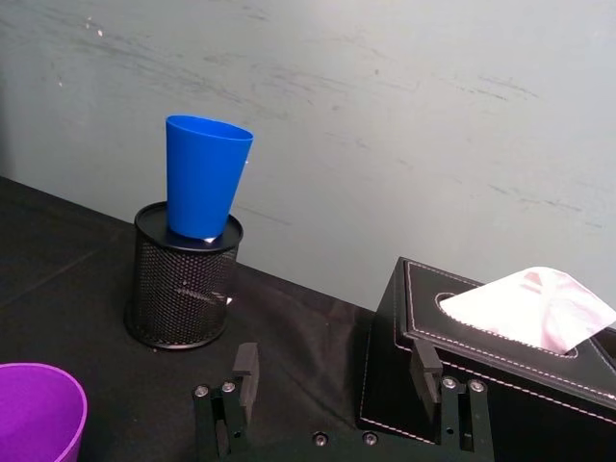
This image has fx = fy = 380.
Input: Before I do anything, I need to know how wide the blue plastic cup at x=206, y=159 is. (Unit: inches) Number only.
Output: 2.0
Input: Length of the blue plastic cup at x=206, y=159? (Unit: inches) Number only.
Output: 3.7
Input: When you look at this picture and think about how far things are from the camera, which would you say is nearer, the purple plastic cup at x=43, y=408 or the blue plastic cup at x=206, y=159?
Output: purple plastic cup
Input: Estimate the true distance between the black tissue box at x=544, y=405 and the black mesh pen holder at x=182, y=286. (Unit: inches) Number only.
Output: 10.4
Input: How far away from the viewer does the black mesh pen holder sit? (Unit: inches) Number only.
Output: 11.1
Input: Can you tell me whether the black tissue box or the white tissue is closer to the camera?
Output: black tissue box
